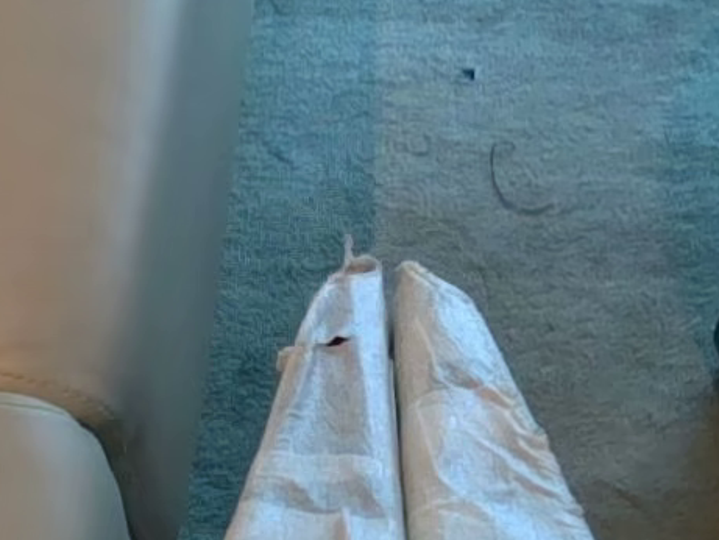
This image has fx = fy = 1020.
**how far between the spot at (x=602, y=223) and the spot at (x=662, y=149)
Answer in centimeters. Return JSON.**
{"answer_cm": 12.3}

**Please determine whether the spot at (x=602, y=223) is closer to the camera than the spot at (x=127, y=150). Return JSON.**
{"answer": false}

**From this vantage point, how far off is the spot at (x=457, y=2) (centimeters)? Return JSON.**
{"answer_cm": 117.3}

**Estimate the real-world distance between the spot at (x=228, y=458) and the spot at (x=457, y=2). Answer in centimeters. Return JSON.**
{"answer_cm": 62.2}

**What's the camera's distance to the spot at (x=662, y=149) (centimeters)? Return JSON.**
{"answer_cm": 104.2}

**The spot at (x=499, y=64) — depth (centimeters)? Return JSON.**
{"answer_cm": 110.9}

